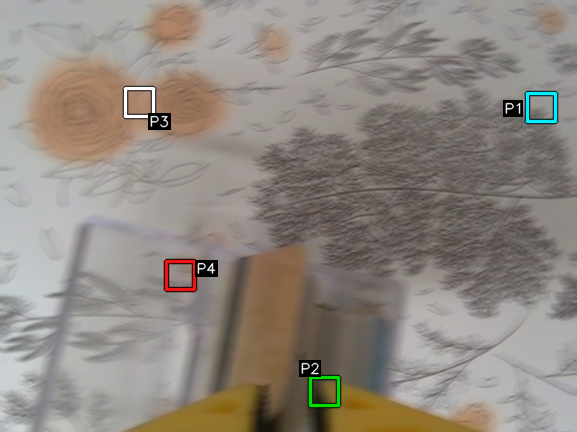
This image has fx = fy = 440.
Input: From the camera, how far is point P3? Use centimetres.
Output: approximately 19.2 centimetres
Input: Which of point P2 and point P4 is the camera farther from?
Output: point P4
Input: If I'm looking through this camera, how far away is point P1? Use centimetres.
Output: approximately 22.1 centimetres
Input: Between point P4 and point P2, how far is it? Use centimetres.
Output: approximately 11.1 centimetres
